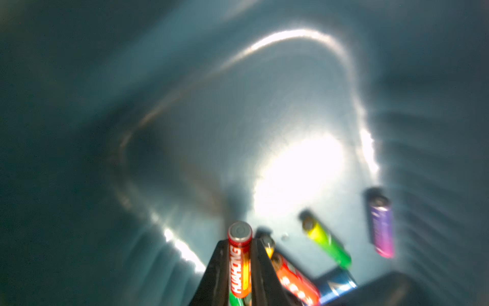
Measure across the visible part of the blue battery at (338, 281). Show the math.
Actual span: about 2.7 cm
Edges: (320, 292), (351, 275)
Span in pixels = sqrt((351 - 320)^2 + (292 - 275)^2) = 35 px
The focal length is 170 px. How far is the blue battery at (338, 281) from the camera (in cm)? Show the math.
Distance from the camera = focal length * actual span / span in pixels = 170 * 2.7 / 35 = 13.1 cm
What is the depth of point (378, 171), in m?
0.10
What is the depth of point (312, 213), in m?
0.11
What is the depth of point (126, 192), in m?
0.10
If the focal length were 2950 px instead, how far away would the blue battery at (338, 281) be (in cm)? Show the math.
Distance from the camera = focal length * actual span / span in pixels = 2950 * 2.7 / 35 = 227.6 cm
